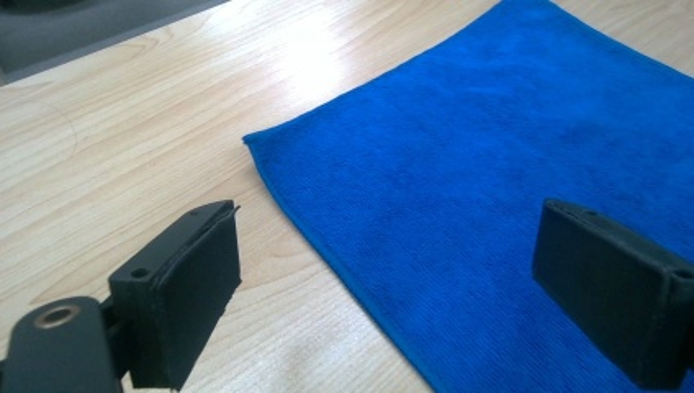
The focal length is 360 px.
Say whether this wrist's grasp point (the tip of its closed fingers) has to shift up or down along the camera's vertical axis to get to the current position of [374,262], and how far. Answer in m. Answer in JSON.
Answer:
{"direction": "down", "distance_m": 0.026}

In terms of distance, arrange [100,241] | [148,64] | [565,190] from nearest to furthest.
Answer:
[100,241] < [565,190] < [148,64]

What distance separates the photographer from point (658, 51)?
292 millimetres

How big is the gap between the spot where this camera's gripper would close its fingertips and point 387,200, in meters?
0.09

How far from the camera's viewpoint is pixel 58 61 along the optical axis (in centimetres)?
118.8

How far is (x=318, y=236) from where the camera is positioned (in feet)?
0.62

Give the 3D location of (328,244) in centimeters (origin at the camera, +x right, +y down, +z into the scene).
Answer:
(-1.0, 2.5, 18.7)

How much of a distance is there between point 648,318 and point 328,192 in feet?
0.52

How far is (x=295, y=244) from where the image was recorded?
0.19 meters

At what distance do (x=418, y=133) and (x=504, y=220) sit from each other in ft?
0.25

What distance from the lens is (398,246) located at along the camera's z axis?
0.19m

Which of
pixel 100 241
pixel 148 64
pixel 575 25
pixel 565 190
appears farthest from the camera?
pixel 575 25

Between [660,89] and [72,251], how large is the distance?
1.312 feet

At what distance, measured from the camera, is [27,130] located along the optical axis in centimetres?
23.2

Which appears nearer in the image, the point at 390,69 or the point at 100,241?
the point at 100,241

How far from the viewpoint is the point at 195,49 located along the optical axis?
0.28 metres

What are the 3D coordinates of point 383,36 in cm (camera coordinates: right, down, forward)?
(3.0, -13.4, 29.7)

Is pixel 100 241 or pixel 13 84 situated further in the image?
pixel 13 84

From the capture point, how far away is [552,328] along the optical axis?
0.538 feet

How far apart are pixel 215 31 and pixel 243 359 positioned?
261mm

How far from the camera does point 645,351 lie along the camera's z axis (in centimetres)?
6.6

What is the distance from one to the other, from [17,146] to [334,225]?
0.689 ft

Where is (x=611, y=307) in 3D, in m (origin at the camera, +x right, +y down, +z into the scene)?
(0.055, 0.023, 0.073)

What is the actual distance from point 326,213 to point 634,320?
5.78 inches

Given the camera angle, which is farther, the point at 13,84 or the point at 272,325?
the point at 13,84

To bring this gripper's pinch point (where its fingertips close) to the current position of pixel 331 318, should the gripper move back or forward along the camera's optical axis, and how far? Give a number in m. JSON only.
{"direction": "forward", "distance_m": 0.054}

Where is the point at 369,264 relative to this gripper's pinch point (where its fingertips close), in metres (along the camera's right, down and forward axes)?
(0.001, 0.027, 0.068)
